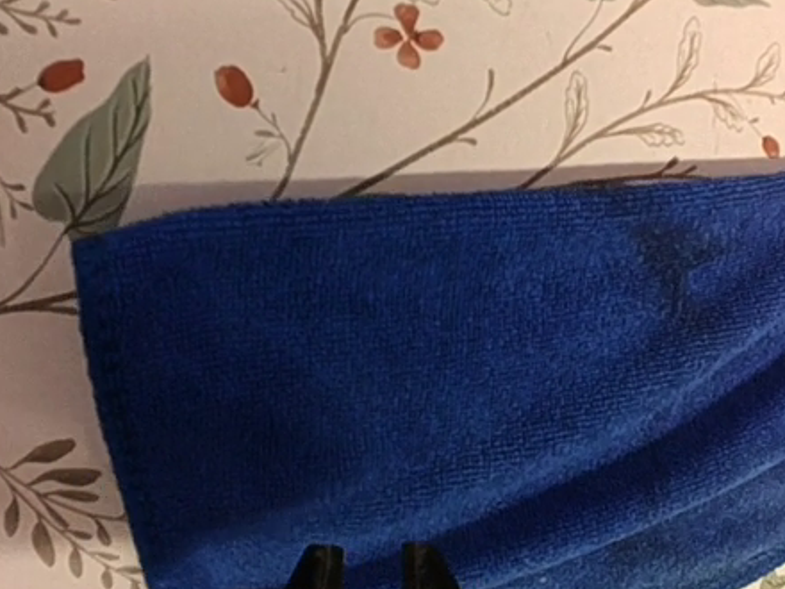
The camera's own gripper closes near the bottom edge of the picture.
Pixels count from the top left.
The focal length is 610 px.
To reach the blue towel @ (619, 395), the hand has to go right.
